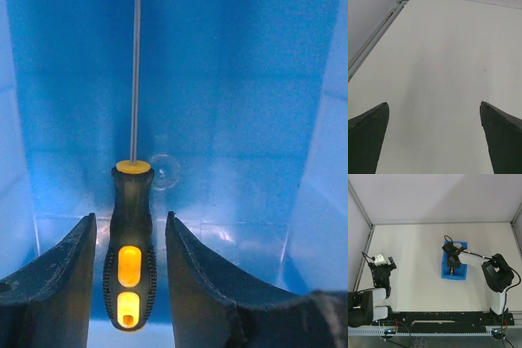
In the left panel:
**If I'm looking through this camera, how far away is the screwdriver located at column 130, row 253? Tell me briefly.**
The depth is 14.7 cm.

